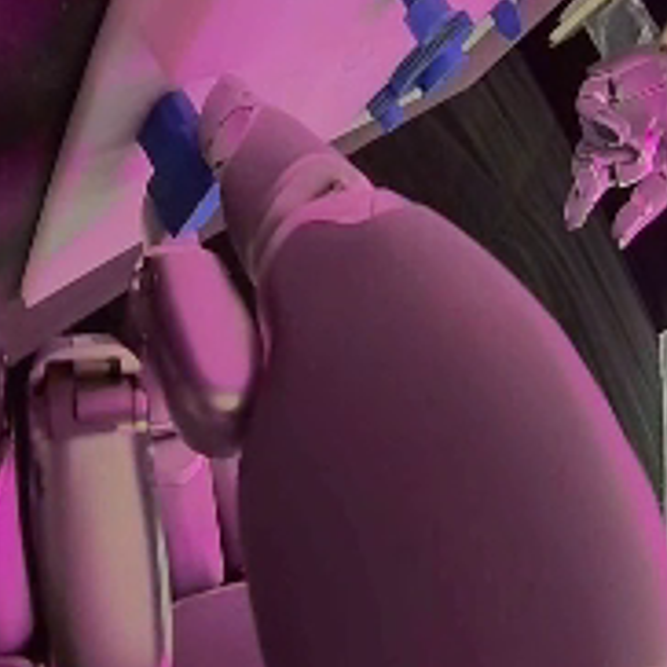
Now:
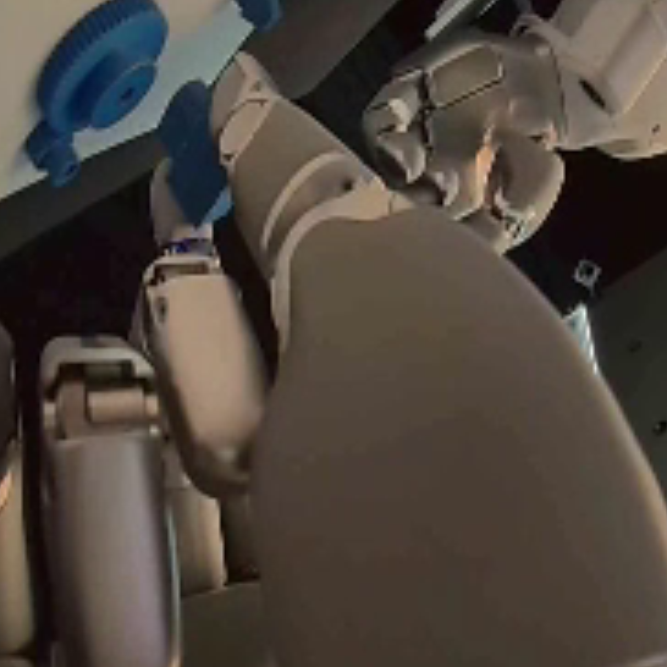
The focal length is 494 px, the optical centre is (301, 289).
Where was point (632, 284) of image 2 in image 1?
out of view
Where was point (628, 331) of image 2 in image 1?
out of view
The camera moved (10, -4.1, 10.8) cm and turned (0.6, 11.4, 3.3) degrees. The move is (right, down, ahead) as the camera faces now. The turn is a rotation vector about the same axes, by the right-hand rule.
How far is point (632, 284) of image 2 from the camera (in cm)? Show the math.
In image 1: out of view, so can't triangulate
Depth ≈ 252.9 cm
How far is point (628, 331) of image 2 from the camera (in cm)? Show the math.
In image 1: out of view, so can't triangulate
Depth ≈ 230.6 cm
